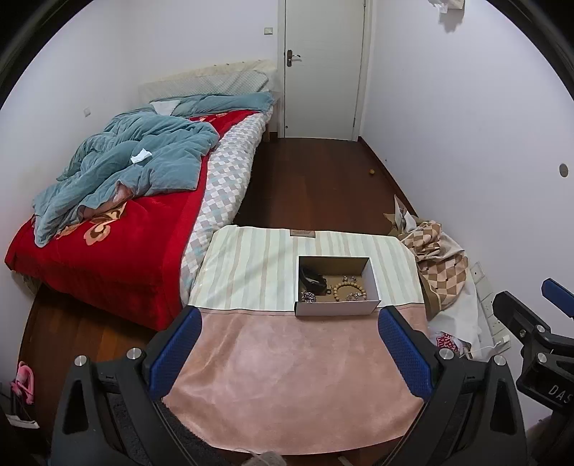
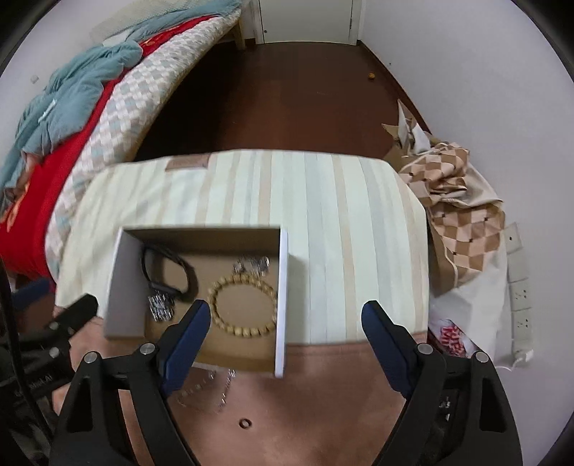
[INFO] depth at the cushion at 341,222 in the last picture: 255 mm
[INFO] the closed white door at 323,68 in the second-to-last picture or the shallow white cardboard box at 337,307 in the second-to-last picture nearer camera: the shallow white cardboard box
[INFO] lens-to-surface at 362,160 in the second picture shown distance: 285 mm
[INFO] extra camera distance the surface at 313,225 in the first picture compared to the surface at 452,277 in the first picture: 571 mm
